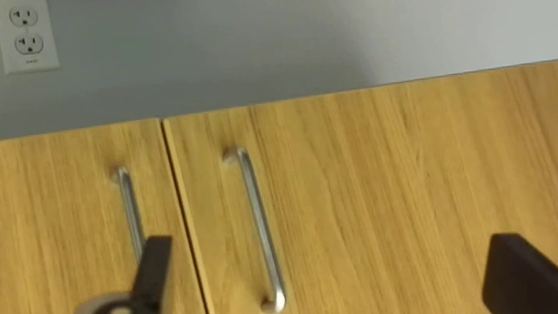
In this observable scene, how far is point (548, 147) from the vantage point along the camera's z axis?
507 millimetres

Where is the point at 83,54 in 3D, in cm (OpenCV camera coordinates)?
(-26.3, -13.8, 76.1)

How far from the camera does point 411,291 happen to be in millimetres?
418

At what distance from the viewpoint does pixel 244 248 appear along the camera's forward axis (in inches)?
14.95

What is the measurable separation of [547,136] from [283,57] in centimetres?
44.7

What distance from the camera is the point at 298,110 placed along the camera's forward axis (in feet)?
1.398

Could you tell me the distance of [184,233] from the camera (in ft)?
1.201

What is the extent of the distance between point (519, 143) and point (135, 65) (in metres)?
0.501

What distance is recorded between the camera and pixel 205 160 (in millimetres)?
387

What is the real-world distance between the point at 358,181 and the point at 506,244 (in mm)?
273

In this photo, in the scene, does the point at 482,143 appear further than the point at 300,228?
Yes

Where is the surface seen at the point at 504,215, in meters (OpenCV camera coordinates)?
(0.173, 0.046, 0.469)

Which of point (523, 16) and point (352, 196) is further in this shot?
point (523, 16)

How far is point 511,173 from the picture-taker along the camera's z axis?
48.4cm

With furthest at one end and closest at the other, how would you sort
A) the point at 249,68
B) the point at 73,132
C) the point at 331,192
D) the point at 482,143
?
the point at 249,68, the point at 482,143, the point at 331,192, the point at 73,132

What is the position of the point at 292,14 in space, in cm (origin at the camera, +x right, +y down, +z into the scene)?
(1.8, -21.6, 89.9)

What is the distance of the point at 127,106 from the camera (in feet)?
2.533

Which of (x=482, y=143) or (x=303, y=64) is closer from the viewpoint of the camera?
(x=482, y=143)

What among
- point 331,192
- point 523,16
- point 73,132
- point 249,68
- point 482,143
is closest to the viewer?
point 73,132

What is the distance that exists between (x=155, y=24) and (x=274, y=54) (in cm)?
18.2

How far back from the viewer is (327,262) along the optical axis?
40.0cm

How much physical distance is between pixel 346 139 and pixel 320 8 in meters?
0.532

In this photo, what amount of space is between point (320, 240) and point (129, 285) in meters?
0.134
